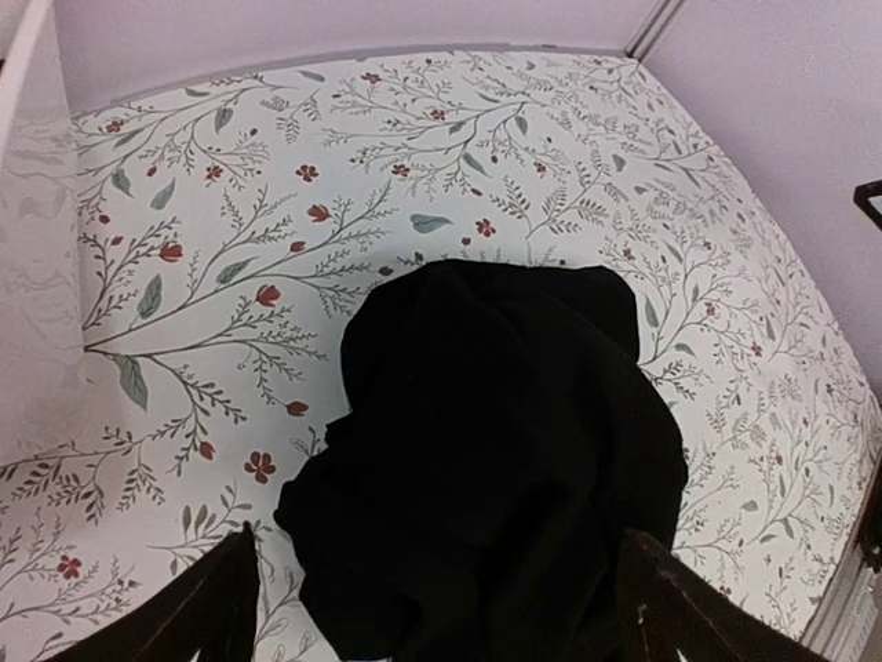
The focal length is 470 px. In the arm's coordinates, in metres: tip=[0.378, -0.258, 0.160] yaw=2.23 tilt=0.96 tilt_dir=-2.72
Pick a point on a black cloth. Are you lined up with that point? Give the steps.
Black cloth: at (460, 516)
Where the gripper would land if lowered vertically: (365, 554)
Offset right in the image ≈ 0.036 m
Offset up in the image ≈ 0.017 m
Image right, in the arm's axes = (cos(yaw), sin(yaw)) = (cos(2.23), sin(2.23)) = (-0.612, 0.790)
Image up, in the arm's axes = (-sin(yaw), cos(yaw)) = (-0.790, -0.612)
Move = offset right × image right + offset up × image up = 0.036 × (-0.612, 0.790) + 0.017 × (-0.790, -0.612) = (-0.035, 0.018) m
New position = tip + move = (0.378, -0.258) + (-0.035, 0.018) = (0.343, -0.240) m
Length of the move = √((-0.035)² + 0.018²) = 0.039 m
Lined up (within 0.02 m)? 0.039 ≥ 0.02, so no
